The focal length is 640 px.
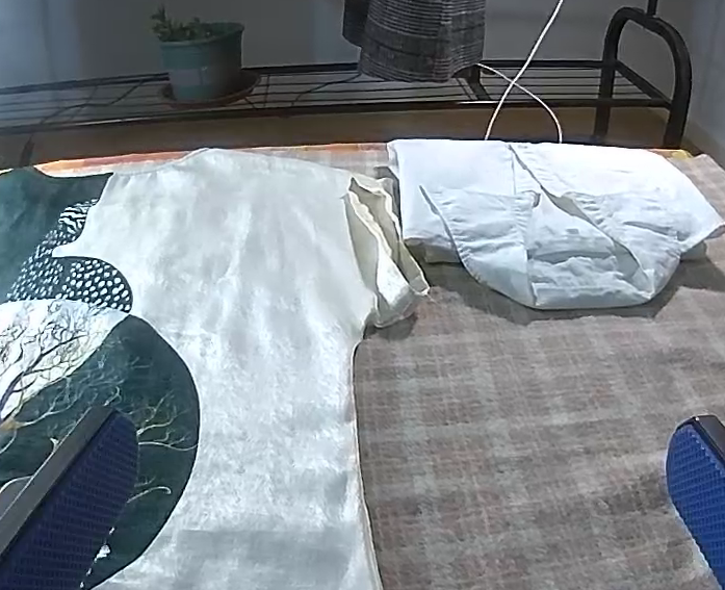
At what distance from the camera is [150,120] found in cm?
104.4

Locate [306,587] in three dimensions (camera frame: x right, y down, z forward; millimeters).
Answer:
(-28, 139, 282)

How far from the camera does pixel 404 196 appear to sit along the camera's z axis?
0.53 m

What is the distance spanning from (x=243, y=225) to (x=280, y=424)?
226mm

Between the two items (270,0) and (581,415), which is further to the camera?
(270,0)

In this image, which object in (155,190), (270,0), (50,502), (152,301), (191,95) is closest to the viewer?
(50,502)

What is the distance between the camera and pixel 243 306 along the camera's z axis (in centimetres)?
45.5

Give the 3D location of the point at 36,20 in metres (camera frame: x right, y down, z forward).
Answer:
(-0.882, -0.699, 1.433)

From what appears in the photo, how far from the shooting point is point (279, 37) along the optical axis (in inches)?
61.98

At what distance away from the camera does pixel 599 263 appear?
0.48 metres

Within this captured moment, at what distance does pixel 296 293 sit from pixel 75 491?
37.5 centimetres

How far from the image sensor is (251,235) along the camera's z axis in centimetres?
52.7

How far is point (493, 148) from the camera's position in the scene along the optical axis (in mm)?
619

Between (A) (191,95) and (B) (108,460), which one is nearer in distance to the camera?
(B) (108,460)

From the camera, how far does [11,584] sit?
0.233 feet

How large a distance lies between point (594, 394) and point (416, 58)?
592mm

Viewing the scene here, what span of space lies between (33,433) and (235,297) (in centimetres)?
17.8

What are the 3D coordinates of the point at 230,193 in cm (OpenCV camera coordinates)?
(-12.4, -9.3, 58.6)

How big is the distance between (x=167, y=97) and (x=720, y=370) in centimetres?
98.2

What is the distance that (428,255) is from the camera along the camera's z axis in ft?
1.61

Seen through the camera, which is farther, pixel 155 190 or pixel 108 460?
pixel 155 190

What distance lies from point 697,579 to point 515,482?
0.11 meters

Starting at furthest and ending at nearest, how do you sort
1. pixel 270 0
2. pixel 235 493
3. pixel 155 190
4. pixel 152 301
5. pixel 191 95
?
pixel 270 0
pixel 191 95
pixel 155 190
pixel 152 301
pixel 235 493
